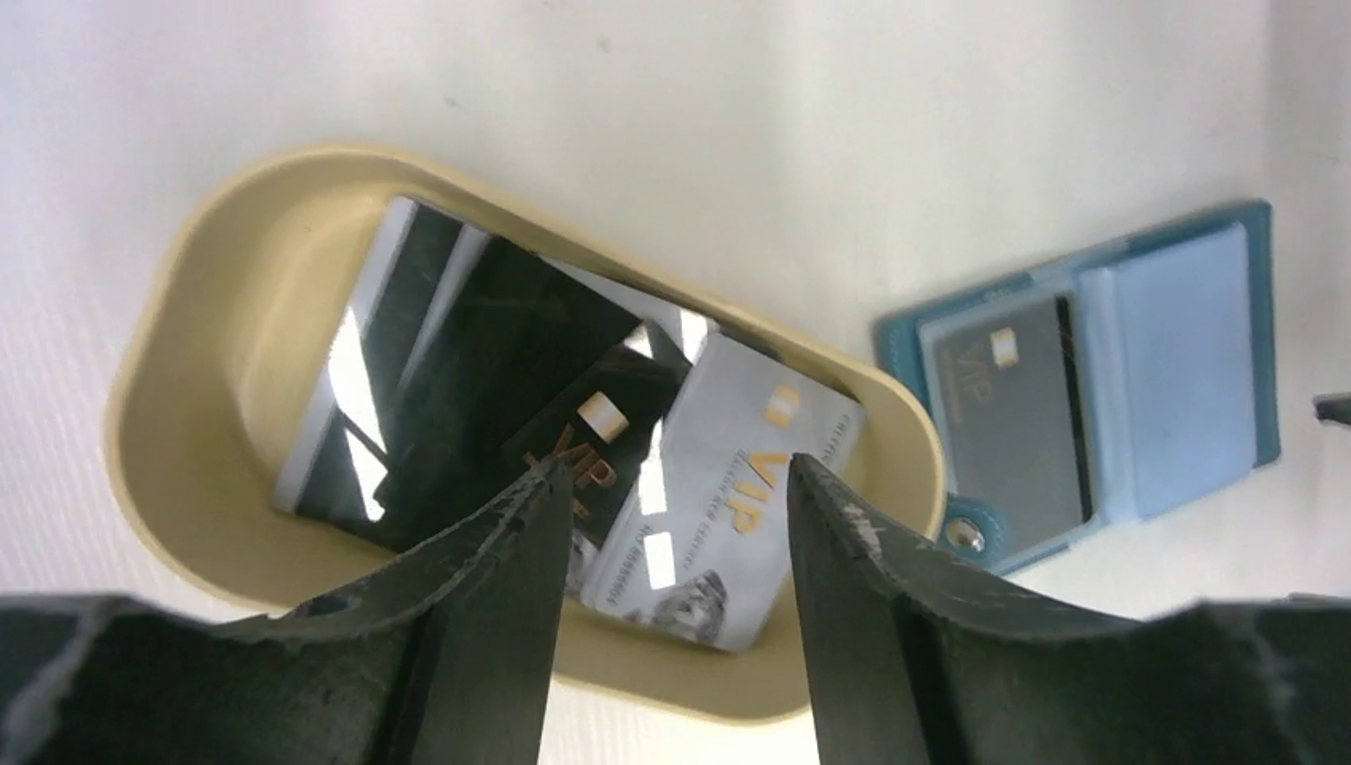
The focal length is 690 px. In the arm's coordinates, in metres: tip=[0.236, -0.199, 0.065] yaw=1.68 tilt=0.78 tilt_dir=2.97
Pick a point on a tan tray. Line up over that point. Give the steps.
Tan tray: at (236, 327)
Going straight down, the gripper lands at: (638, 431)
Gap right in the image: about -0.098 m
Gap up in the image: about 0.031 m
Image right, in the arm's axes = (cos(yaw), sin(yaw)) = (cos(1.68), sin(1.68)) = (-0.109, 0.994)
Image up, in the arm's axes = (-sin(yaw), cos(yaw)) = (-0.994, -0.109)
Move = gap right * image right + gap up * image up = -0.098 * (-0.109, 0.994) + 0.031 * (-0.994, -0.109) = (-0.020, -0.101) m
New position = tip + move = (0.236, -0.199) + (-0.020, -0.101) = (0.216, -0.300) m
Length of the move = sqrt((-0.020)^2 + (-0.101)^2) = 0.103 m
Lined up before moving (within 0.02 m)? 0.103 >= 0.02, so no
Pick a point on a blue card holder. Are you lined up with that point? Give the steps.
Blue card holder: at (1165, 290)
Going straight down, the gripper lands at: (638, 431)
Gap right in the image: about 0.185 m
Gap up in the image: about 0.038 m
Image right, in the arm's axes = (cos(yaw), sin(yaw)) = (cos(1.68), sin(1.68)) = (-0.109, 0.994)
Image up, in the arm's axes = (-sin(yaw), cos(yaw)) = (-0.994, -0.109)
Move = gap right * image right + gap up * image up = 0.185 * (-0.109, 0.994) + 0.038 * (-0.994, -0.109) = (-0.058, 0.180) m
New position = tip + move = (0.236, -0.199) + (-0.058, 0.180) = (0.178, -0.019) m
Length of the move = sqrt((-0.058)^2 + 0.180^2) = 0.189 m
Lined up (within 0.02 m)? 0.189 >= 0.02, so no
